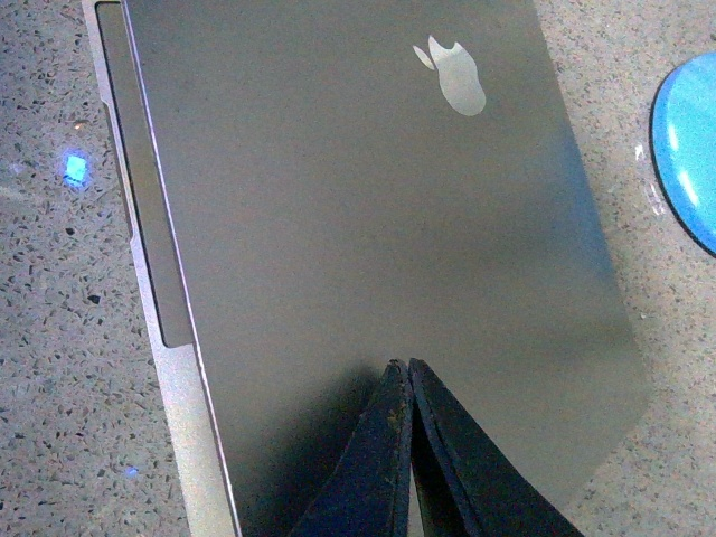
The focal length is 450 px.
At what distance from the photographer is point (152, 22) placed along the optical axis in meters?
0.09

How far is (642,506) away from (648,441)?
0.102 ft

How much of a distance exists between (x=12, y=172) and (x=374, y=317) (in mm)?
142

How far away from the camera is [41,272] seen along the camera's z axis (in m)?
0.15

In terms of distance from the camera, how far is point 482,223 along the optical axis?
0.456 ft

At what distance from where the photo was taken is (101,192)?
0.16m

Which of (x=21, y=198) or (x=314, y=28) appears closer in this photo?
(x=314, y=28)

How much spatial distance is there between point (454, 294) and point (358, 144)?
4.8 cm

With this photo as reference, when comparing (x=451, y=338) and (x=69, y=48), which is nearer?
(x=451, y=338)

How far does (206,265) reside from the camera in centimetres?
8.6

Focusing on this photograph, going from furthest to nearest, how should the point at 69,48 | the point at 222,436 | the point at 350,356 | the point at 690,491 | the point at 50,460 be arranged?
1. the point at 690,491
2. the point at 69,48
3. the point at 50,460
4. the point at 350,356
5. the point at 222,436

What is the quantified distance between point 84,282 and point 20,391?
0.130 ft

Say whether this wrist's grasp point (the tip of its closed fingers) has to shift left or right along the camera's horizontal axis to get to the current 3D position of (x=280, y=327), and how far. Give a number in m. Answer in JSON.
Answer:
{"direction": "left", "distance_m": 0.024}

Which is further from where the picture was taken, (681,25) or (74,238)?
(681,25)

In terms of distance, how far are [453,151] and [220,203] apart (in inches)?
3.05

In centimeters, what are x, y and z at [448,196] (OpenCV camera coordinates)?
(2.6, -2.3, 13.0)

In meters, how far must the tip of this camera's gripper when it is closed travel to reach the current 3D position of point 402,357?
0.009

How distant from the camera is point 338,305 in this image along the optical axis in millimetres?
101

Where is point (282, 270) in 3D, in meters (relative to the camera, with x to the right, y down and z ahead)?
(-0.016, -0.001, 0.095)

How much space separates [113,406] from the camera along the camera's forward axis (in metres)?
0.15

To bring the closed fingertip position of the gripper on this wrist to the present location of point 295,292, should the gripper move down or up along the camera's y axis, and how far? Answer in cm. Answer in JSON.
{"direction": "up", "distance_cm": 1.9}

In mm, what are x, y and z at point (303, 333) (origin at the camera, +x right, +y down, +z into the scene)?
(-12, 13, 95)

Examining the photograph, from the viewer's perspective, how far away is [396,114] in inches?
4.87

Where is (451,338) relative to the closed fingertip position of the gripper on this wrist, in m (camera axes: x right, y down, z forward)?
(0.017, -0.005, 0.018)

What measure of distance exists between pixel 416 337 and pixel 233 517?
0.06 m

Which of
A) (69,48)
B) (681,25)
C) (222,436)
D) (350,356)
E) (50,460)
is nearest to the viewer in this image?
(222,436)

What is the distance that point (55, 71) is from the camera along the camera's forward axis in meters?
0.17
